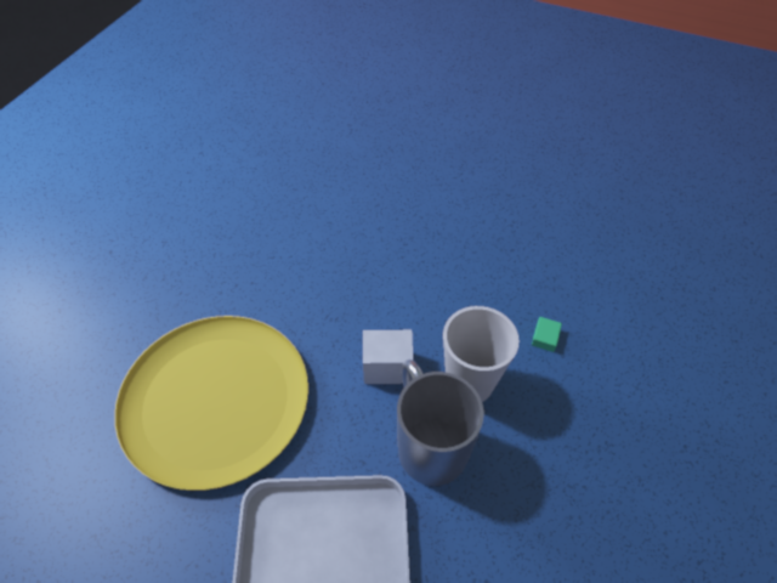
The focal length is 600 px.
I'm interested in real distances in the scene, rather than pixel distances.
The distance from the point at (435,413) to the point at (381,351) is 78 mm.
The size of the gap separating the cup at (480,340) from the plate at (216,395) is 136 mm.
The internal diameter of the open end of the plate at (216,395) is 182 mm.
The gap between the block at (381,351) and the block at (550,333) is 129 mm.
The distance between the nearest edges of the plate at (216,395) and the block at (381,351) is 56 mm.
